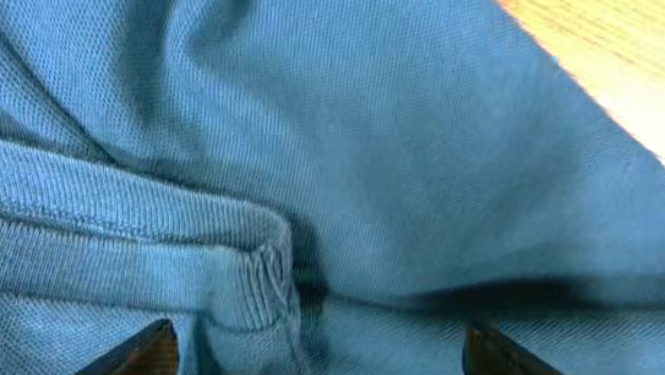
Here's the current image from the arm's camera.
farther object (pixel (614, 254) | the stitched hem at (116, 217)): Pixel (614, 254)
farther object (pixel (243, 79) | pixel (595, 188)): Pixel (595, 188)
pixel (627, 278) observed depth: 13.7 centimeters
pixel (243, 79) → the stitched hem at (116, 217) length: 5.0 centimeters
